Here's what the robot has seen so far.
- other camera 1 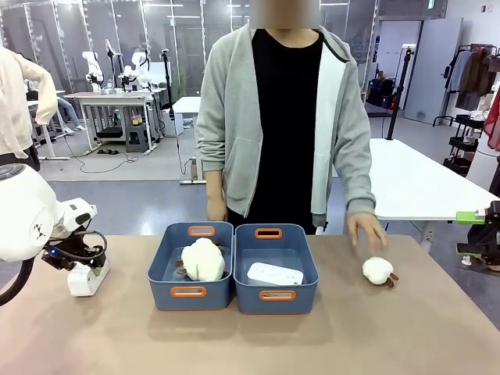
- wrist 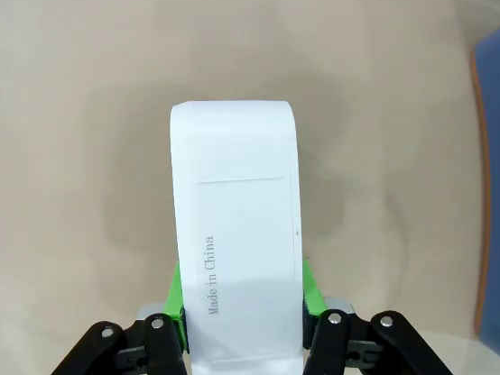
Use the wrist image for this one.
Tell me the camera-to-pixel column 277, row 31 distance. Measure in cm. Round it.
19 centimetres
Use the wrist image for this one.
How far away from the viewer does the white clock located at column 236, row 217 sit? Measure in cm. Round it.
12 centimetres
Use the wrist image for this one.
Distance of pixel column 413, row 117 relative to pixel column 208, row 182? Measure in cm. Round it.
16 centimetres
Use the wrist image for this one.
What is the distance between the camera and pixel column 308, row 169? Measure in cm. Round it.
19 centimetres
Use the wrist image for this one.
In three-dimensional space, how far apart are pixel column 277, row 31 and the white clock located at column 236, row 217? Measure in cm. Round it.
13 centimetres
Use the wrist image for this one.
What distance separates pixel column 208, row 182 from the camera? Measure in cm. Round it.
12 centimetres
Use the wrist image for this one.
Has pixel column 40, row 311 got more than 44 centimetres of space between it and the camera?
No
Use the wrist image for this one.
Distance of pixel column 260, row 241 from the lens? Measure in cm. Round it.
12 centimetres
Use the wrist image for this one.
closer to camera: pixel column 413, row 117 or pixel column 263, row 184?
Pixel column 263, row 184
